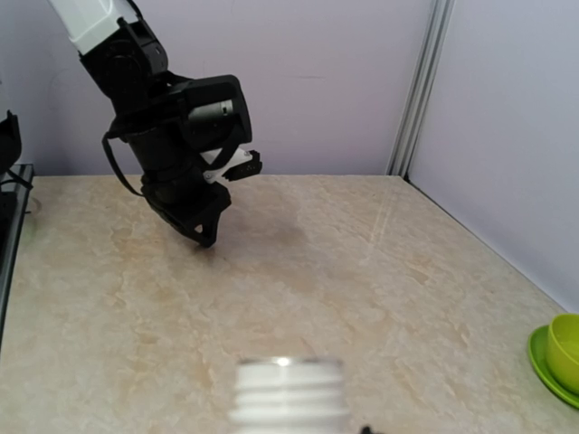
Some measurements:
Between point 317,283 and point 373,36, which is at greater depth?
point 373,36
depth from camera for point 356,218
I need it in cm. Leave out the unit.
75.0
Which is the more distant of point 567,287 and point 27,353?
point 567,287
